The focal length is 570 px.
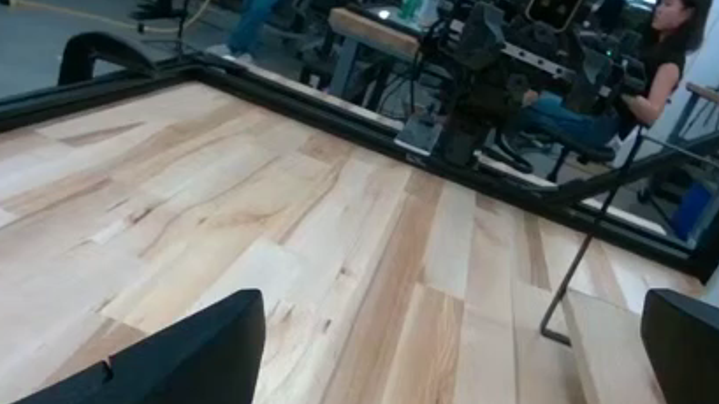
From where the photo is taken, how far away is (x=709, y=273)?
2.495ft

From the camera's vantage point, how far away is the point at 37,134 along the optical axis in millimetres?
512

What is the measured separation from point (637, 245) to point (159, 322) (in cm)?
64.7

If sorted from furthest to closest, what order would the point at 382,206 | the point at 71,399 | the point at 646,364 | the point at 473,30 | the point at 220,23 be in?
1. the point at 220,23
2. the point at 382,206
3. the point at 473,30
4. the point at 646,364
5. the point at 71,399

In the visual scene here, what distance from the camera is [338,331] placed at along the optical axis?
38.8 cm

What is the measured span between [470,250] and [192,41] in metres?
3.342

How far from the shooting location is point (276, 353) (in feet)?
1.140

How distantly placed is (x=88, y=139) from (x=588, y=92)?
46.9 centimetres

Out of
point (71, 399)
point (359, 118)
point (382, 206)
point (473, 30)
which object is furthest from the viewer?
point (359, 118)

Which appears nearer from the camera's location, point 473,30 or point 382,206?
point 473,30

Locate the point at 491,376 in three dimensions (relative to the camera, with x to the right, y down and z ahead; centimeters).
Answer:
(9.3, 12.3, 39.1)

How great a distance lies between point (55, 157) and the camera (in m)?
0.487

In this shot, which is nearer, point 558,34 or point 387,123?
point 558,34

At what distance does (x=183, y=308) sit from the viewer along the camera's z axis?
1.189ft

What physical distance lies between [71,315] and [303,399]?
138 mm

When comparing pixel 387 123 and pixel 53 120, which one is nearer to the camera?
pixel 53 120

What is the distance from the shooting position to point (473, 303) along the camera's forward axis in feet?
1.586

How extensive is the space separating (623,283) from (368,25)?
5.790 feet

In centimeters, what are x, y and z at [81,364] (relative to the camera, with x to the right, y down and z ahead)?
(-14.1, 8.3, 29.8)

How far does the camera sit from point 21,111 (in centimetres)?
51.7

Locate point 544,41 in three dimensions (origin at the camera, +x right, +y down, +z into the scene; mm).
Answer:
(188, -163, 569)

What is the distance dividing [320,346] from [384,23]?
6.745 feet

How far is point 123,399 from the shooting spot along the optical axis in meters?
0.066
